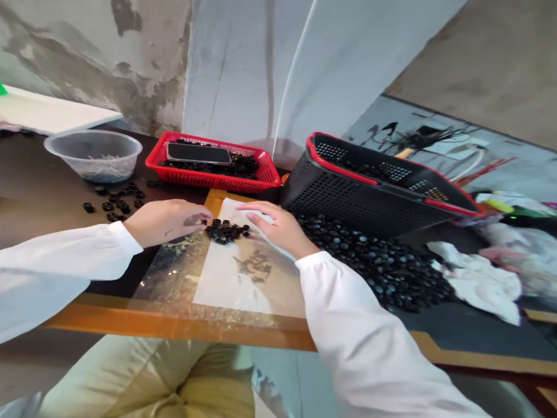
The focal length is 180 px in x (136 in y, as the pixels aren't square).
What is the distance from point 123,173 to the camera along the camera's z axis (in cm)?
32.6

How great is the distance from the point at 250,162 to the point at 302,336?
527 millimetres

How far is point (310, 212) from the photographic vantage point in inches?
18.38

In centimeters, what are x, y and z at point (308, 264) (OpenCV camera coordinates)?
(4.0, 10.4, 28.0)

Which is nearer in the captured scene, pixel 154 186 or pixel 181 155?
pixel 154 186

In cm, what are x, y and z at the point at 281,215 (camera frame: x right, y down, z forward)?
(0.3, 1.4, 30.1)

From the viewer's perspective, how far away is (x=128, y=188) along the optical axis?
321 millimetres

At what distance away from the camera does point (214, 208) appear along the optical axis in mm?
392

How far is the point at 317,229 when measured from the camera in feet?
1.424

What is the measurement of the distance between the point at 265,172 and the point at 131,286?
1.448 feet

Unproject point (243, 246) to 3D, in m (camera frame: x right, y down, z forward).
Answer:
(-0.066, 0.093, 0.341)

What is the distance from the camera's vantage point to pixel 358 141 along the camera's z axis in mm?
729

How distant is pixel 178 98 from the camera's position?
0.521 m

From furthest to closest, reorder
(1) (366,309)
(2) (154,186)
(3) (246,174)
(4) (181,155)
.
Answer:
(4) (181,155)
(3) (246,174)
(2) (154,186)
(1) (366,309)

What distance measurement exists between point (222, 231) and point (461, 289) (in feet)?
1.817

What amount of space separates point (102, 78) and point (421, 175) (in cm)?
97.4

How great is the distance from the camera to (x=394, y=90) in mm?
597

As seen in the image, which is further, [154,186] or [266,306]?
[154,186]

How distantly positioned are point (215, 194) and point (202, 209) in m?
0.163

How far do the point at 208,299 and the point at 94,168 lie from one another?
371mm

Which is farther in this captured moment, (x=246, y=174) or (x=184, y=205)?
(x=246, y=174)

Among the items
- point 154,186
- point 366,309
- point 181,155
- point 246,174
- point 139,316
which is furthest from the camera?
point 181,155

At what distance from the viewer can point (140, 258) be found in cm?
24.5
